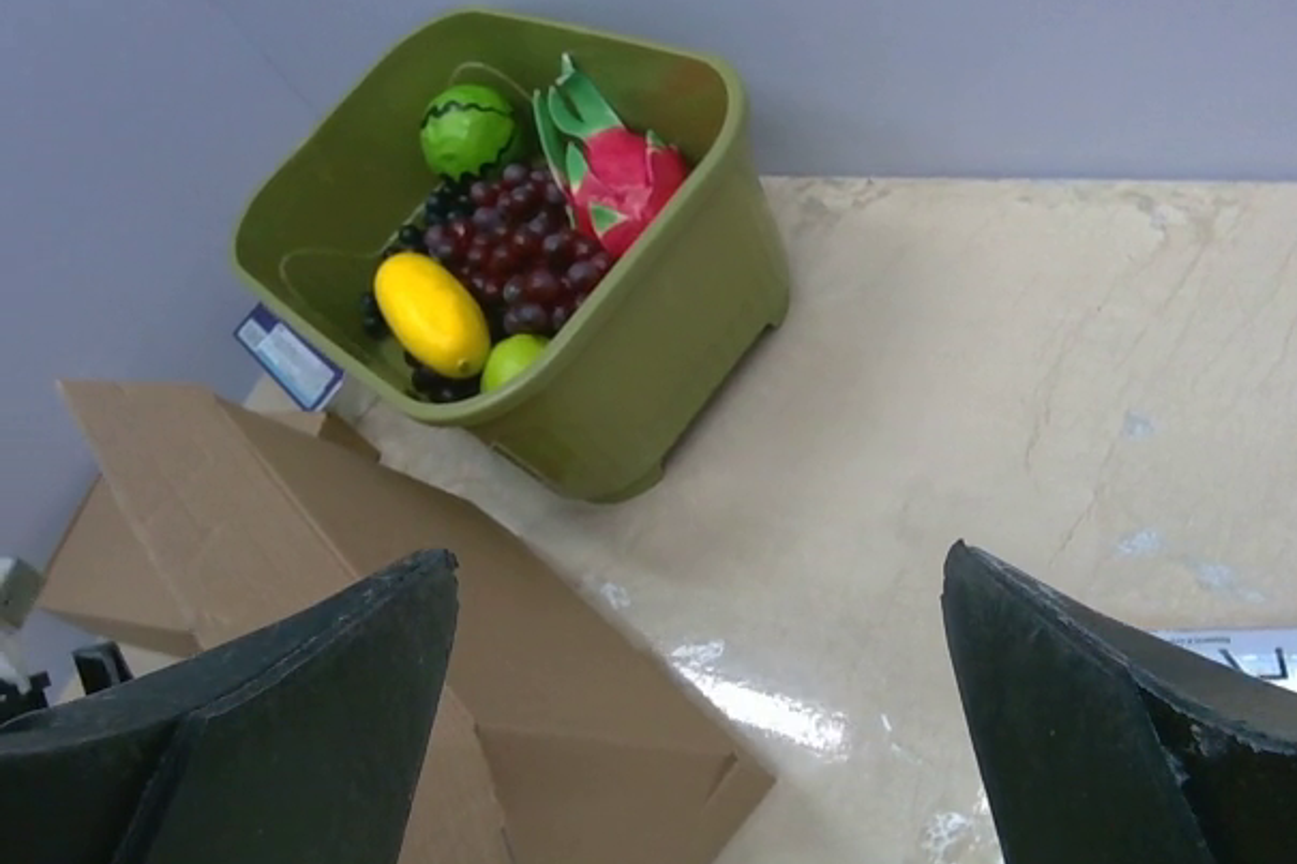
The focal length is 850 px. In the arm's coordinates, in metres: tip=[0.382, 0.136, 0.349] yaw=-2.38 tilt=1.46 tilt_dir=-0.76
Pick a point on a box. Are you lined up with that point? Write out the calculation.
Box: at (622, 382)
Going straight down, the gripper lands at: (963, 836)
Gap right in the image: about -0.137 m
Gap up in the image: about 0.232 m
Image right, in the arm's axes = (cos(yaw), sin(yaw)) = (cos(-2.38), sin(-2.38)) = (-0.724, -0.690)
Image up, in the arm's axes = (-sin(yaw), cos(yaw)) = (0.690, -0.724)
Move = gap right * image right + gap up * image up = -0.137 * (-0.724, -0.690) + 0.232 * (0.690, -0.724) = (0.259, -0.073) m
Goal = tip + move = (0.382, 0.136) + (0.259, -0.073) = (0.641, 0.063) m
Distance to move = sqrt(0.259^2 + (-0.073)^2) = 0.269 m
Lined up (within 0.02 m)? 0.269 >= 0.02, so no
